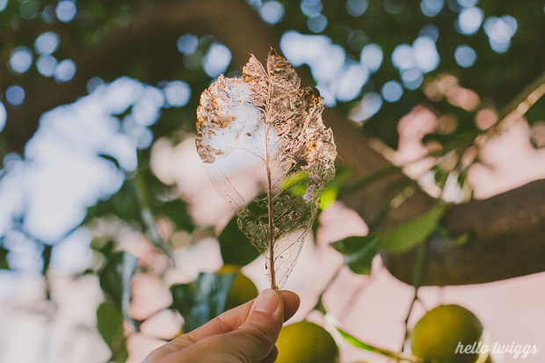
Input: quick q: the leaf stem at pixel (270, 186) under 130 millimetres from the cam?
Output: No
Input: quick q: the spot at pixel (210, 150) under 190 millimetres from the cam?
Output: No
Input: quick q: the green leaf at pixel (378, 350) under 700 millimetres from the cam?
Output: Yes
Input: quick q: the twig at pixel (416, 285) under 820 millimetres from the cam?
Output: Yes
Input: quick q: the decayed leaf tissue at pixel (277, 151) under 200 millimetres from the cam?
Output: No
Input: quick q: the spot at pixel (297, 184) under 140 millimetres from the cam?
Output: No
